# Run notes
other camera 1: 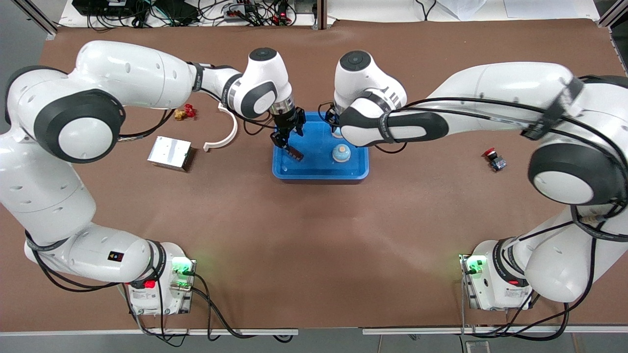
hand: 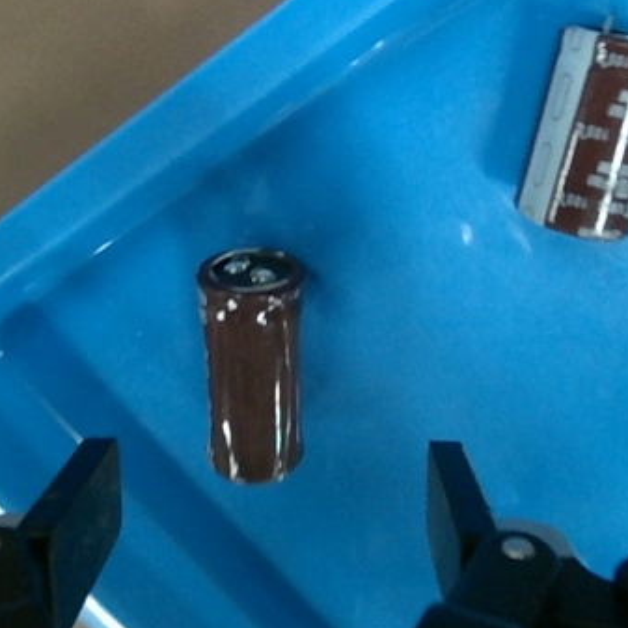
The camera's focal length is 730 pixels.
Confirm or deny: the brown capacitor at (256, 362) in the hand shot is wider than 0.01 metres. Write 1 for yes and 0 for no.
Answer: 1
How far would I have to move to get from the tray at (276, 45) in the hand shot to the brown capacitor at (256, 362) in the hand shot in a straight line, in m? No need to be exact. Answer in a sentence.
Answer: The straight-line distance between the tray at (276, 45) in the hand shot and the brown capacitor at (256, 362) in the hand shot is 0.08 metres.
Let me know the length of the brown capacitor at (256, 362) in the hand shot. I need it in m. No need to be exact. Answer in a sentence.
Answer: The actual length of the brown capacitor at (256, 362) in the hand shot is close to 0.07 metres.
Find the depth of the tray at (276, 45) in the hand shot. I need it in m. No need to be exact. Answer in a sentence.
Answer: Seen from the camera, the tray at (276, 45) in the hand shot lies at a depth of 0.16 metres.
